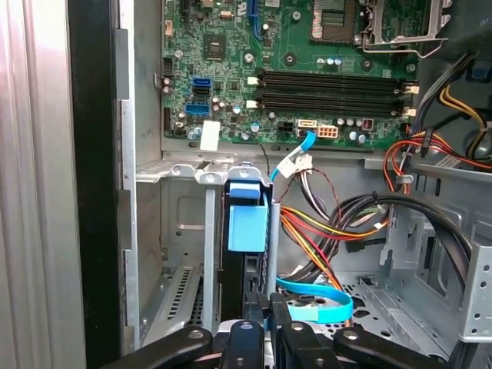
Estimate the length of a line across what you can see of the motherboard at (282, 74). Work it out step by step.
Actual size ≈ 24.2 cm
Edge pixels: (162, 74), (414, 74)
Size in the image = 414 - 162 = 252 px
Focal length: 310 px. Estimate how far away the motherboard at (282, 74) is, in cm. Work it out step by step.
Distance = focal length · actual size / size in the image = 310 · 24.2 / 252 = 29.8 cm
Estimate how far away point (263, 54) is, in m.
0.29
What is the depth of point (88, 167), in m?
0.14
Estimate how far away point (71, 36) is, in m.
0.14
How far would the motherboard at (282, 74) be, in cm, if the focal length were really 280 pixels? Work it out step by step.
Distance = focal length · actual size / size in the image = 280 · 24.2 / 252 = 26.9 cm
